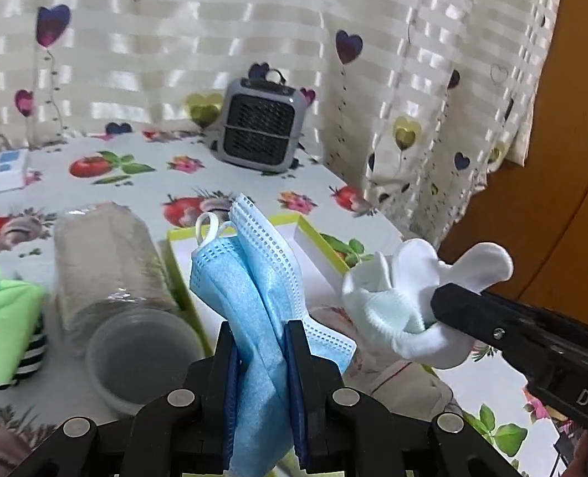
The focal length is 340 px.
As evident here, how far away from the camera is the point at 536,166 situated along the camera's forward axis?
0.774 metres

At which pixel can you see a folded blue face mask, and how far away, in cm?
(254, 278), 11.6 cm

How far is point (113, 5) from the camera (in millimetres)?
348

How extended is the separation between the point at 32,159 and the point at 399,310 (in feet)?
1.749

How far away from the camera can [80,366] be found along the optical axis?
0.205m

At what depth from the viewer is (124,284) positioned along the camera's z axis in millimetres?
202

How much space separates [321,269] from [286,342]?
25.4 cm

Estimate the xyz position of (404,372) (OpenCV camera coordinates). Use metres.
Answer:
(0.082, 0.096, 0.226)

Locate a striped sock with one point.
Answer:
(34, 354)

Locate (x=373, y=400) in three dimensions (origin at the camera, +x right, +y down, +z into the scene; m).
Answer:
(0.021, 0.040, 0.076)

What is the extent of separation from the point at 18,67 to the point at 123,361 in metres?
0.482

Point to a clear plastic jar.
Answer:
(115, 278)

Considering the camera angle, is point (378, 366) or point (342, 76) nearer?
point (378, 366)

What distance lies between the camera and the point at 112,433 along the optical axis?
64 mm

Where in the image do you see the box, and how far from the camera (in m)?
(315, 250), 0.362 m

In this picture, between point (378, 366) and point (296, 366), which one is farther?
point (378, 366)

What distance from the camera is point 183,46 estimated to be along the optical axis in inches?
18.14

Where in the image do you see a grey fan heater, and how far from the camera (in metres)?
(262,125), 0.467 metres

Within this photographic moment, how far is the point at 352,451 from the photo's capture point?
6.2cm

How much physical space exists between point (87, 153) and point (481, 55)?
888mm

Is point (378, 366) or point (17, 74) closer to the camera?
point (378, 366)

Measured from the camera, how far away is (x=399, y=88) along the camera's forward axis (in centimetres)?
61.5
